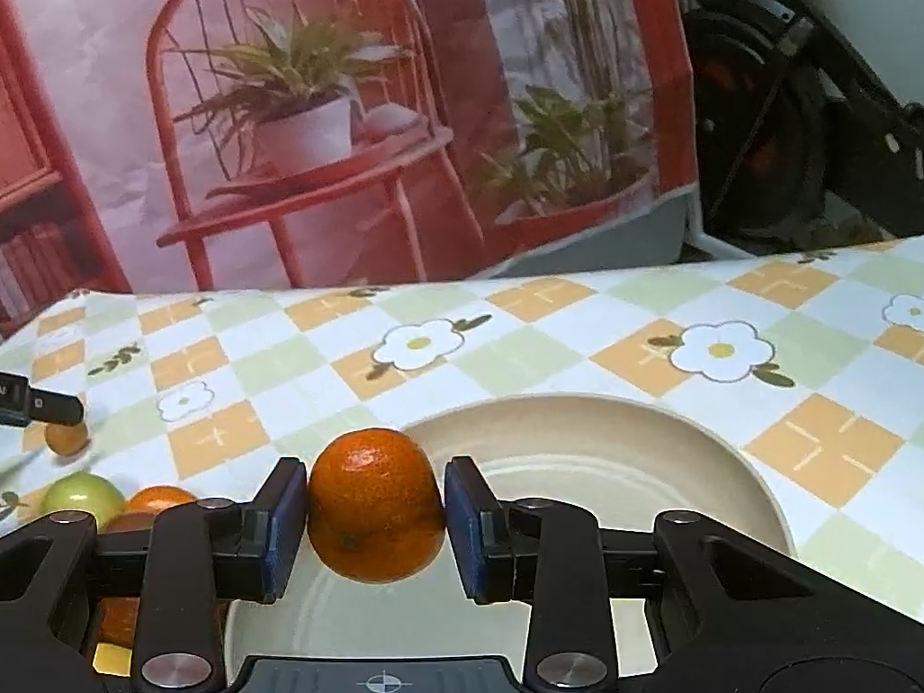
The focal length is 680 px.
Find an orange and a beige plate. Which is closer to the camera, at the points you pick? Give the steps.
Orange: at (373, 501), depth ≈ 13.0 cm
Beige plate: at (623, 460), depth ≈ 25.6 cm
Comparison: 13.0 < 25.6
Closer to the camera: orange
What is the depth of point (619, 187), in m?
1.130
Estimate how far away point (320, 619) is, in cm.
23.8
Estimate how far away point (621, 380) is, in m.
0.323
